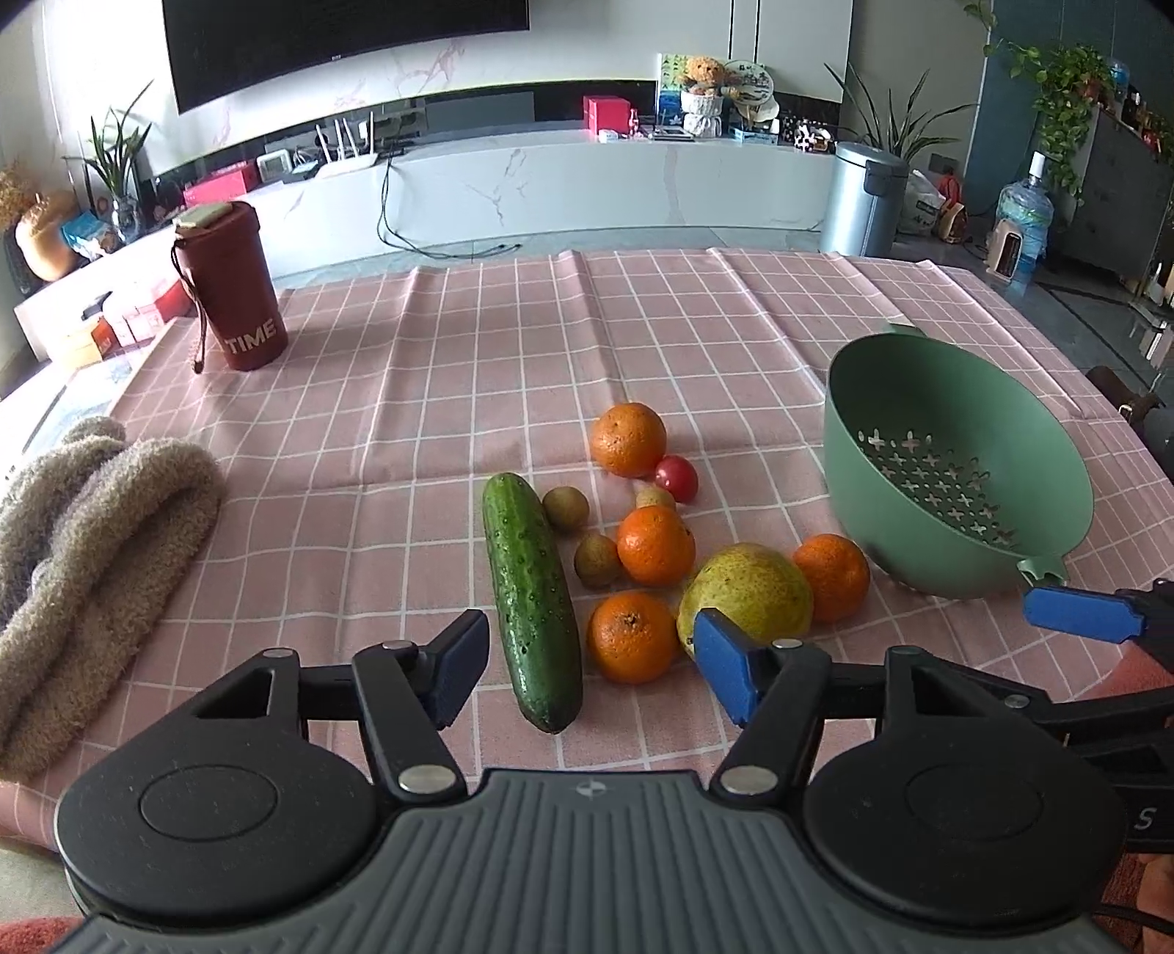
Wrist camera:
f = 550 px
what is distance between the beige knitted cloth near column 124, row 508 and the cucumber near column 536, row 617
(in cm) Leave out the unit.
26.8
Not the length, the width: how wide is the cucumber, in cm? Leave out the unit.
3.5
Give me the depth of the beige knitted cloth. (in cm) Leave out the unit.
24.8
